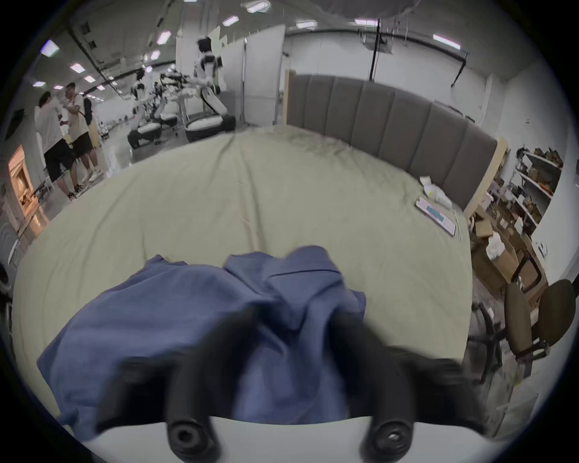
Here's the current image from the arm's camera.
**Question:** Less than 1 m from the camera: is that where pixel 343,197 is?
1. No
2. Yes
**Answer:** 2. Yes

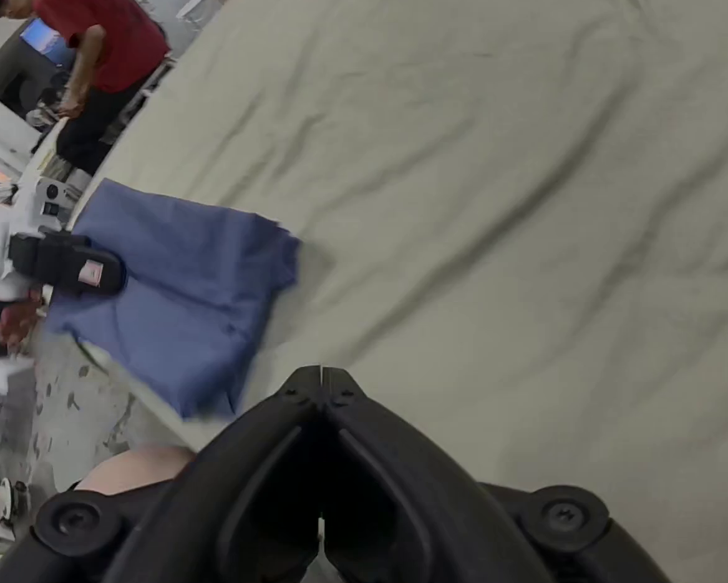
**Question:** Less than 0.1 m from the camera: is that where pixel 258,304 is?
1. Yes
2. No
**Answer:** 2. No

